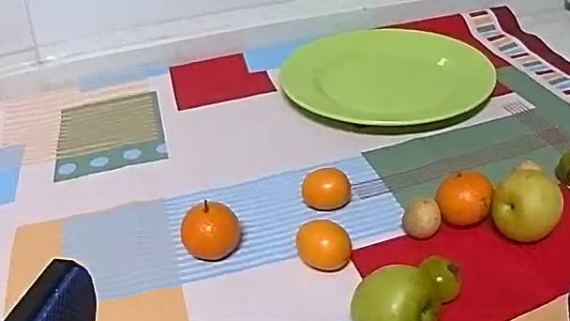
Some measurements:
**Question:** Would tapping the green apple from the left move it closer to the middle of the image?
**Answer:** No.

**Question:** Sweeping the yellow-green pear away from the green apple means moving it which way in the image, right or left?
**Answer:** Right.

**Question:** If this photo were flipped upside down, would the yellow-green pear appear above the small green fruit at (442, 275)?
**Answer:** No.

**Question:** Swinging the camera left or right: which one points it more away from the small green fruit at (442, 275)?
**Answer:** Left.

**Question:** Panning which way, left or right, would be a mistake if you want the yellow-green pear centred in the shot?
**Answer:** Left.

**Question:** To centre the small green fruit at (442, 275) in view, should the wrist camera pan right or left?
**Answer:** Right.

